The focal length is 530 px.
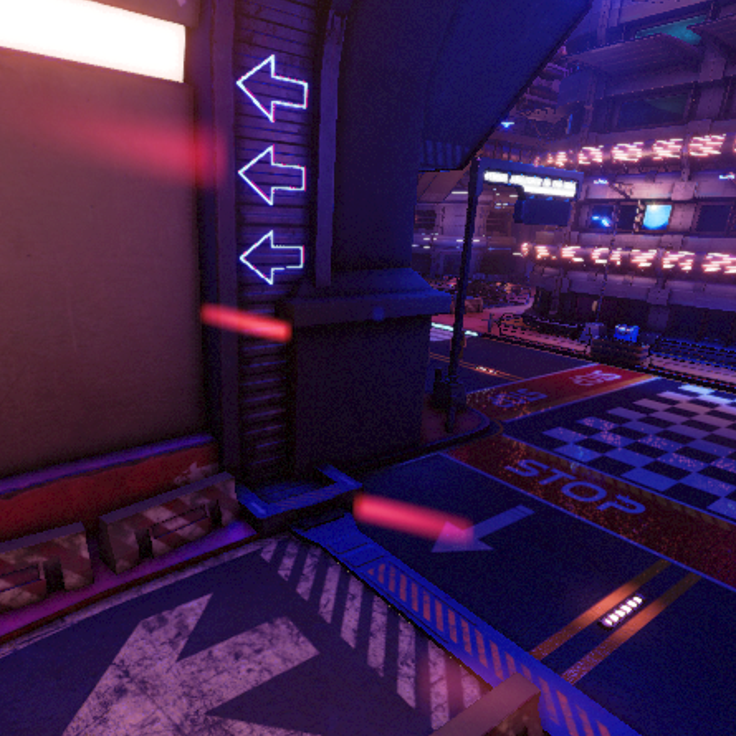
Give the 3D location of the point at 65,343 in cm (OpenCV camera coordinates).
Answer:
(-511, -40, 850)

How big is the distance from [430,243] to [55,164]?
5420 centimetres

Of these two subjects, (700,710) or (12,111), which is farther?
(12,111)

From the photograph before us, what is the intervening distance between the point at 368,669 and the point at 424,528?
379 centimetres

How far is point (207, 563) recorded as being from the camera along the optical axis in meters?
8.66

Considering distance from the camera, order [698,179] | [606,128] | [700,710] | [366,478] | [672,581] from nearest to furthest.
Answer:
[700,710] → [672,581] → [366,478] → [698,179] → [606,128]

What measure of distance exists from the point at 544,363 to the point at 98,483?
20.5 m

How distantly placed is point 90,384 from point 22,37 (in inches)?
207

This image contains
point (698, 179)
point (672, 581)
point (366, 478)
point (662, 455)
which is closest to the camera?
point (672, 581)

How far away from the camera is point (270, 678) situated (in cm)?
647

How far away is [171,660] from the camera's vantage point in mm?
6574

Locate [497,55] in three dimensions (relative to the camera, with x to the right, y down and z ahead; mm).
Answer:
(3126, -7736, 14244)

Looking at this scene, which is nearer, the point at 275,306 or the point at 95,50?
the point at 95,50

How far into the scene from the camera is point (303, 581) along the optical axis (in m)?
8.43

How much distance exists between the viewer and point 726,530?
442 inches

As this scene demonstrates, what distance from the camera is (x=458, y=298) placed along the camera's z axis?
16272 millimetres

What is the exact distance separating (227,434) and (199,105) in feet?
19.2

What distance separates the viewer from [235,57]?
9.01 m

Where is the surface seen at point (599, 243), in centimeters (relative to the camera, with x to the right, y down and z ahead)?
(1176, -625, 2919)

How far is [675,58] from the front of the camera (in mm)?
25233

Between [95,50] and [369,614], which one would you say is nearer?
[369,614]

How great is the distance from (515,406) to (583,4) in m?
11.0

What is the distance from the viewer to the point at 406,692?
6.51m
